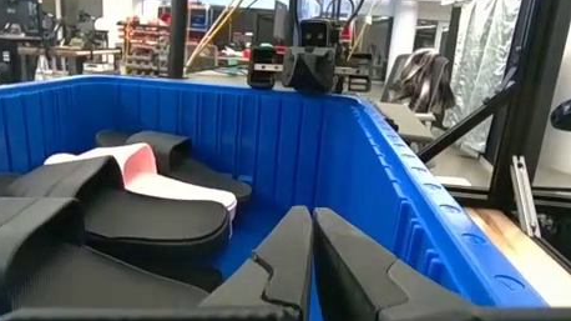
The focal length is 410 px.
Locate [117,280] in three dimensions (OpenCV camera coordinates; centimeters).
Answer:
(-13.0, 9.3, 31.0)

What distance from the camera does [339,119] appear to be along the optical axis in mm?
565

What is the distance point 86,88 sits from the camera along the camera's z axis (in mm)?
587

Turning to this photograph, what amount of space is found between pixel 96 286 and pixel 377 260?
283 mm

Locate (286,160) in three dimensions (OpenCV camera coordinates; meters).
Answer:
(0.000, 0.000, 0.604)

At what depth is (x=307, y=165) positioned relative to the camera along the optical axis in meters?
0.599

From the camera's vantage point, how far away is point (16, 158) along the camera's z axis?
1.460 feet

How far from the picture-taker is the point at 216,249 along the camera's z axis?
0.369 meters

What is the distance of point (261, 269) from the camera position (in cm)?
7.0

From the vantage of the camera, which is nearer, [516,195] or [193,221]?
[193,221]

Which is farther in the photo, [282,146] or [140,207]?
[282,146]

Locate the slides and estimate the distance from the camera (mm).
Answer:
[61, 225], 326 mm

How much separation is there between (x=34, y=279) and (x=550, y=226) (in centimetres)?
81.3

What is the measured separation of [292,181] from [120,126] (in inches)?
11.51

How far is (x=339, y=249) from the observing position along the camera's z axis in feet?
0.261

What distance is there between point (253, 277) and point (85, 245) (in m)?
0.325

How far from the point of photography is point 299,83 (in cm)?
57.4
